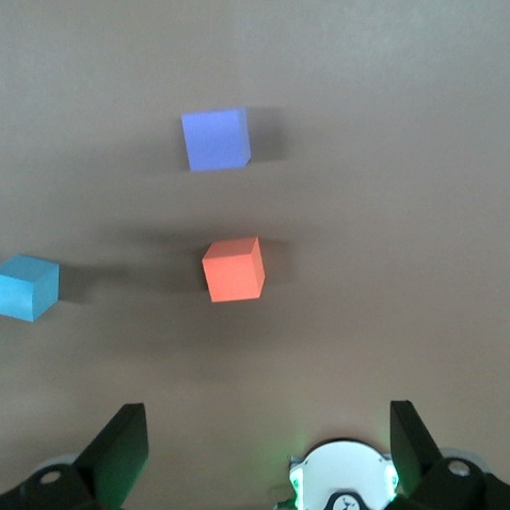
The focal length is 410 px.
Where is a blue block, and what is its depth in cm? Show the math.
Pixel: (22, 286)
Opposite edges: (23, 255), (23, 319)
Span in pixels = 319 - 255 = 64 px
Physical span ≈ 8.9 cm
Depth = focal length * physical span / span in pixels = 410 * 8.9 / 64 = 57.0 cm
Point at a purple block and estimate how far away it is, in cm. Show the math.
Pixel: (216, 140)
Opposite edges: (213, 111), (219, 168)
Span in pixels = sqrt((219 - 213)^2 + (168 - 111)^2) = 57 px
Physical span ≈ 5.9 cm
Depth = focal length * physical span / span in pixels = 410 * 5.9 / 57 = 42.4 cm
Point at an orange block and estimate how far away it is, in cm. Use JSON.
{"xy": [235, 270], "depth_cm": 50.3}
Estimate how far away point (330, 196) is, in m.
0.522
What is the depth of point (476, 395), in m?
0.640
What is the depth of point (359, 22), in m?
0.442
